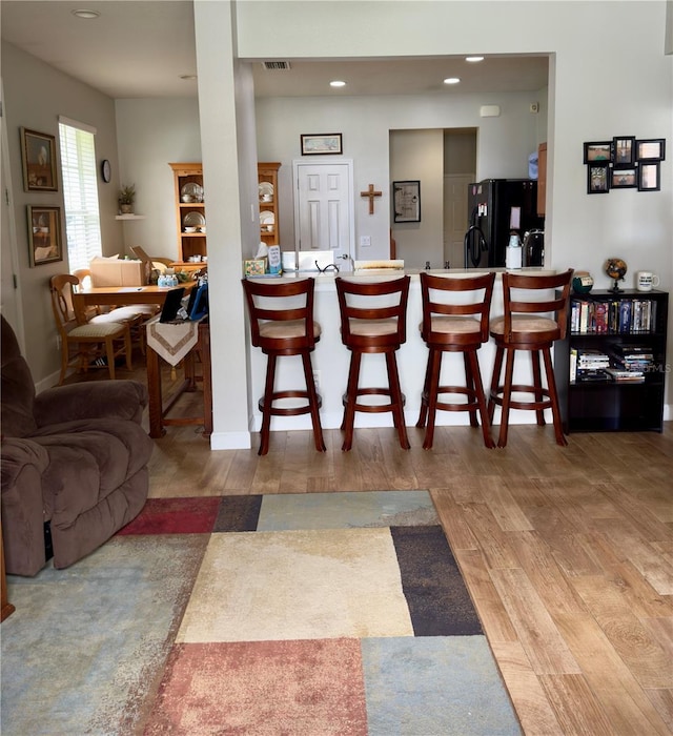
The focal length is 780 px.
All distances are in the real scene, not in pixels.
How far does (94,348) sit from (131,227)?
2.20 meters

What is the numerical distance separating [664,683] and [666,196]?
345cm

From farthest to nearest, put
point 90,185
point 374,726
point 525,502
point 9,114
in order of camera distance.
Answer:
point 90,185, point 9,114, point 525,502, point 374,726

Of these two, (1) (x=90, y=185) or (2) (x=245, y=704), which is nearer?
(2) (x=245, y=704)

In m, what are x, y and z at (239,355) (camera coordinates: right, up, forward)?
(-0.57, 0.07, 4.60)

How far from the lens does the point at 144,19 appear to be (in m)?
5.20

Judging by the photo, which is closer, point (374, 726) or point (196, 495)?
point (374, 726)

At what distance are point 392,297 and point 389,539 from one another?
2026mm

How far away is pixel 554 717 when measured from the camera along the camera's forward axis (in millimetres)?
2113

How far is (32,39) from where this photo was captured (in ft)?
19.0

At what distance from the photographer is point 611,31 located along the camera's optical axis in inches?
183

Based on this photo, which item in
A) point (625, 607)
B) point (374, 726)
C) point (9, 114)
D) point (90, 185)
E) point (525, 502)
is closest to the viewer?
point (374, 726)

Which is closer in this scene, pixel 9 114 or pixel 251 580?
pixel 251 580

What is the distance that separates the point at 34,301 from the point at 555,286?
4.10 metres

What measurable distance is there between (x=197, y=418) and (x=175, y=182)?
14.8 feet

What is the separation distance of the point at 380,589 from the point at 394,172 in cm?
777

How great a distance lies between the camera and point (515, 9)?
4.61 meters

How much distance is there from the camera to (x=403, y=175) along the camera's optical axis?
32.4 ft

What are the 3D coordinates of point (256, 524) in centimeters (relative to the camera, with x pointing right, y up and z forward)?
(-36, -69, 349)

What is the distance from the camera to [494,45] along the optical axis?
4.62 metres

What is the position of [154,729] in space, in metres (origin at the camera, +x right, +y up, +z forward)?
(-0.49, -0.97, 2.10)

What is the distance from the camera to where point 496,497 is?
12.3 ft

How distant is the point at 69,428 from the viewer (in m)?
3.49
